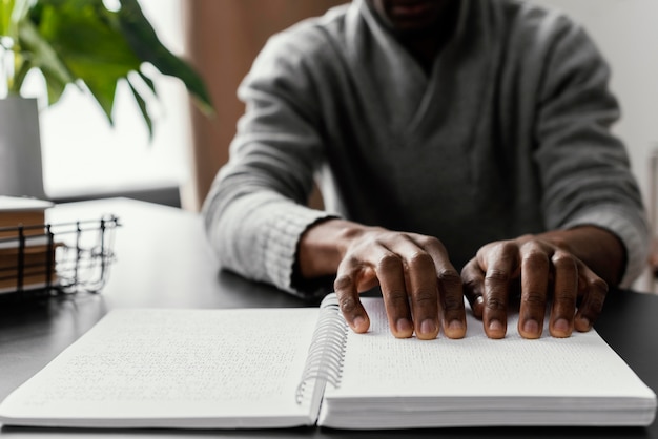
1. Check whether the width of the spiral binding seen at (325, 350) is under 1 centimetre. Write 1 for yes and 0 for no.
0
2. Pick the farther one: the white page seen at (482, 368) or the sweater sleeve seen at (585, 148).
the sweater sleeve
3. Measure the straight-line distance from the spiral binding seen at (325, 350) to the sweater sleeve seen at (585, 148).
about 68 centimetres
